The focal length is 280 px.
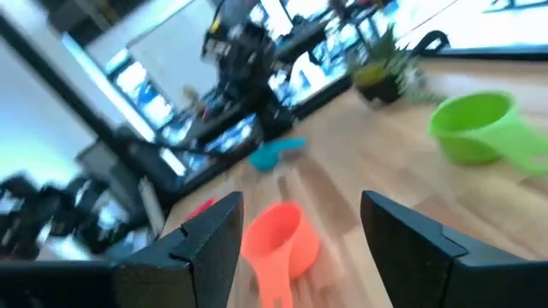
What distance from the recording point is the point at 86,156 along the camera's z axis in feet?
7.054

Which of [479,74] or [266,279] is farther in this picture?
[479,74]

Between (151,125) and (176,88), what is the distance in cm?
59.4

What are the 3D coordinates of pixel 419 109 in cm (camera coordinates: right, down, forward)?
(23.2, -7.4, 45.5)

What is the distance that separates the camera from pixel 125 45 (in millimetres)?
2947

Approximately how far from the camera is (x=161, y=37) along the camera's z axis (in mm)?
2826

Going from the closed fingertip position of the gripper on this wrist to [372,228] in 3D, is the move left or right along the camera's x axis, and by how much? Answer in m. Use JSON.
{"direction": "right", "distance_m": 0.021}

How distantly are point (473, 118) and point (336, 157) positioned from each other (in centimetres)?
20.9

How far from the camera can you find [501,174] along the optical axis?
27.3 cm

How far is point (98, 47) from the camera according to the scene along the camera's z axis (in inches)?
115.81

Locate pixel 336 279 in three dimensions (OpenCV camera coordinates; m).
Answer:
(0.060, 0.129, 0.285)

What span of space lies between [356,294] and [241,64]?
0.447 meters

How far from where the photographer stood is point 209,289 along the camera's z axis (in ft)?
0.224

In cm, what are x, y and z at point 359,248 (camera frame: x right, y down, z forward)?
(8.7, 10.2, 30.0)

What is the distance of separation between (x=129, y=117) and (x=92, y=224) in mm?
2737

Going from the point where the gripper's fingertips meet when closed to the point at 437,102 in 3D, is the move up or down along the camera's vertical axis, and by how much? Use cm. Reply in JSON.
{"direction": "up", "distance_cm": 10.0}

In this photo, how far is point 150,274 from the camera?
0.042m

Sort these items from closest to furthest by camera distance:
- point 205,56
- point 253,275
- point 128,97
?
point 253,275 → point 205,56 → point 128,97

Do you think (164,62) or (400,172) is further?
(164,62)

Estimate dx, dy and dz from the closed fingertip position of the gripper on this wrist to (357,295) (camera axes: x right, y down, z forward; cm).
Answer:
(6.3, 11.4, 14.9)

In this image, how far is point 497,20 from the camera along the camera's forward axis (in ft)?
7.643

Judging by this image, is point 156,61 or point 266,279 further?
point 156,61

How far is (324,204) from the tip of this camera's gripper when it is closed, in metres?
0.296

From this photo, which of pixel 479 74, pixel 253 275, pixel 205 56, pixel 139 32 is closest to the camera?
pixel 253 275

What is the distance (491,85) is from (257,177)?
436 millimetres

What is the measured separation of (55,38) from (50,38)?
43 millimetres

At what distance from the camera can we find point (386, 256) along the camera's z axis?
0.281 ft
